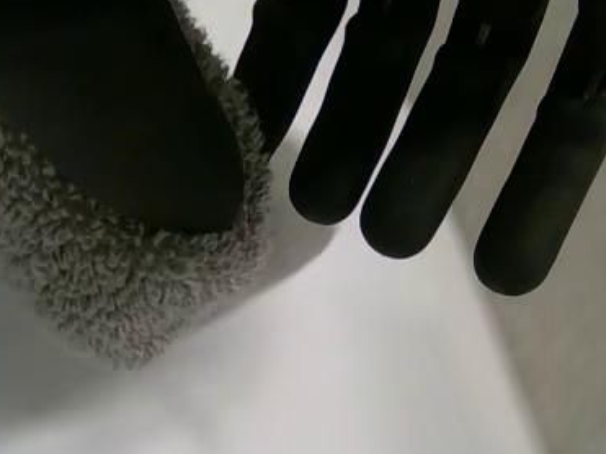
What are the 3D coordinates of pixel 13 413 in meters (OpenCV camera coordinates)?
(-0.079, 0.051, 0.174)

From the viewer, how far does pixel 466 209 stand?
0.69 metres

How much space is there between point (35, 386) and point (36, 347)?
1.2cm

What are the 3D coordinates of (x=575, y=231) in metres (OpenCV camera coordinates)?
(0.274, 0.004, 0.641)

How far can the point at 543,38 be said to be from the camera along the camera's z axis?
659 millimetres

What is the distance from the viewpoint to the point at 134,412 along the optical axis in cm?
21.0

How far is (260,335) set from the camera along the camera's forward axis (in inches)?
11.38

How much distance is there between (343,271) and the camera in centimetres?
39.4

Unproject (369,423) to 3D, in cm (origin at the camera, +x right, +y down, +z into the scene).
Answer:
(3.7, 10.8, 34.7)

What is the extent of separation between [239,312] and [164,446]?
0.259 ft

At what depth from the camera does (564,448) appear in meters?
0.64

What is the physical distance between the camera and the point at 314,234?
378mm

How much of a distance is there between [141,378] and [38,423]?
0.04m

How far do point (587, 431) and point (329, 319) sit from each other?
419mm

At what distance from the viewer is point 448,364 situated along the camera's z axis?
0.50 meters

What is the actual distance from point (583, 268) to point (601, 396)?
12.9 centimetres

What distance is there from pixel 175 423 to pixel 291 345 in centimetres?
9.5

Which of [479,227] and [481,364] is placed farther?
[479,227]

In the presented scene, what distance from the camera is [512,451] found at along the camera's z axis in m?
0.57
